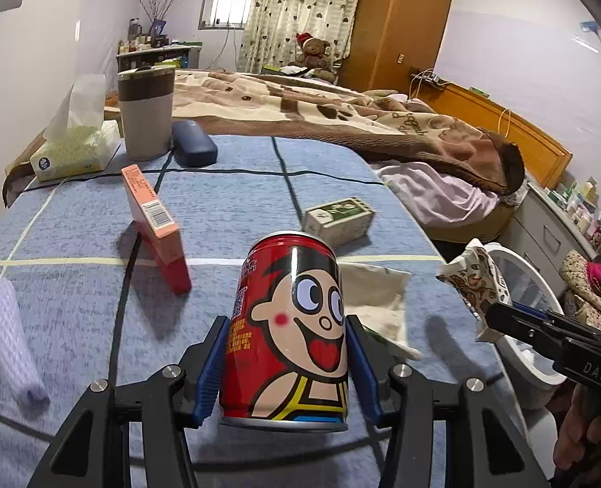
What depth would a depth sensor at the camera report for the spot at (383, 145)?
approx. 60.1 cm
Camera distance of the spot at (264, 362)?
approx. 8.0 cm
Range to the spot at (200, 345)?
approx. 8.8 cm
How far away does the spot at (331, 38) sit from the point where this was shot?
approx. 197.9 cm
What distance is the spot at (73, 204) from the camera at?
approx. 21.7 cm
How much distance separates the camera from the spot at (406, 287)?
approx. 23.0 cm
